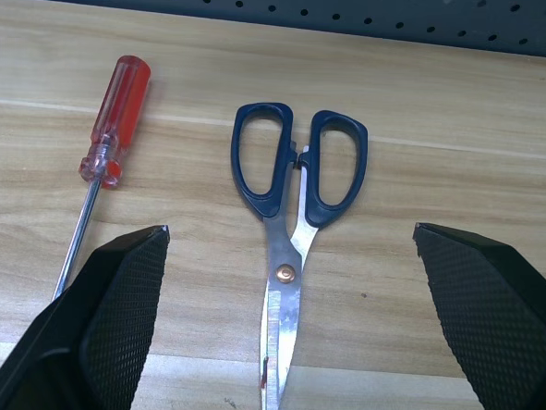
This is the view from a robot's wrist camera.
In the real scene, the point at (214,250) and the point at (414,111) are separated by 17.0 cm, point to point.
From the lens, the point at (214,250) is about 19.9 cm away.
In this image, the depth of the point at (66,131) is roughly 22.2 cm.
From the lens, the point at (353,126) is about 23.7 cm away.
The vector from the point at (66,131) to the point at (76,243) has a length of 7.9 cm.
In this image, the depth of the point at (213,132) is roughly 23.2 cm.
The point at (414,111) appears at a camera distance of 25.7 cm.
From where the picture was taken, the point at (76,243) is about 18.7 cm away.
